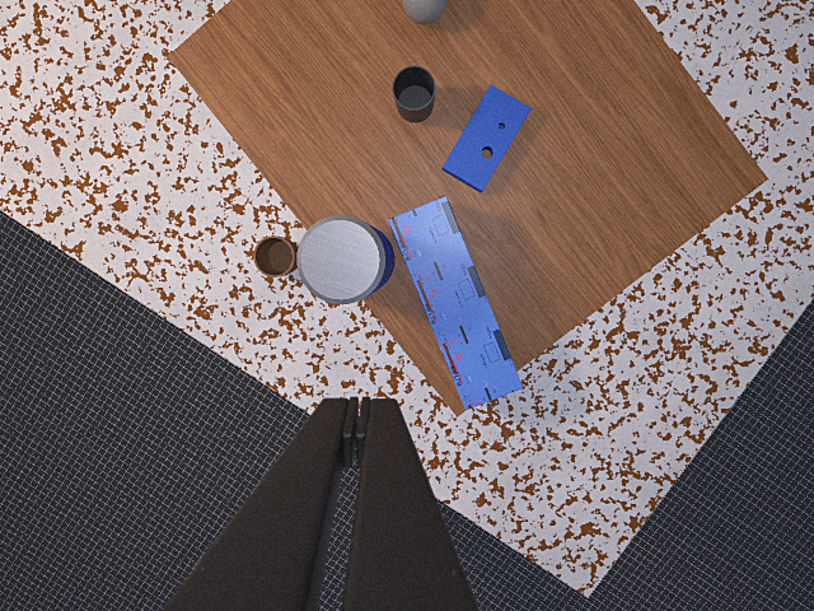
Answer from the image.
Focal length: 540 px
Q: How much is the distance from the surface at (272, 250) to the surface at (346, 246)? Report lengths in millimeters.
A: 149 millimetres
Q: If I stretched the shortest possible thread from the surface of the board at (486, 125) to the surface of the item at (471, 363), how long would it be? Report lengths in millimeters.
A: 24 millimetres
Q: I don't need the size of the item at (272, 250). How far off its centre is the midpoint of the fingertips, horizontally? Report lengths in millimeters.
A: 128 millimetres
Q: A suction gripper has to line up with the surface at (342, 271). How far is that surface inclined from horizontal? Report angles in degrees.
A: 0 deg
